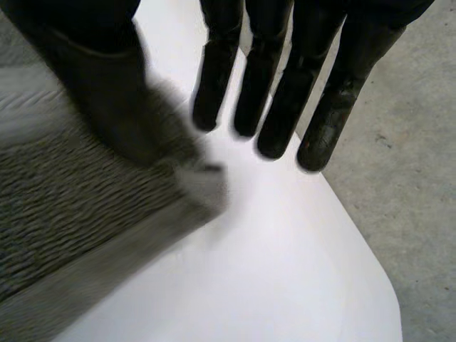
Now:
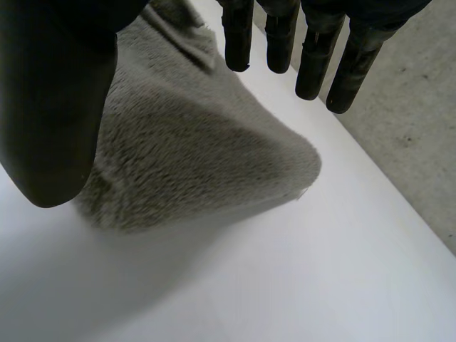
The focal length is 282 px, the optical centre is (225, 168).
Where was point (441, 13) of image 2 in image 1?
out of view
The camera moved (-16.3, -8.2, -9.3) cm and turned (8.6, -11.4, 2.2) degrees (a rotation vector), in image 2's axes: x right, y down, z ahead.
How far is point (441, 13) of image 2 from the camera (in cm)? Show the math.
In image 1: out of view, so can't triangulate
Depth by eye: about 49.3 cm
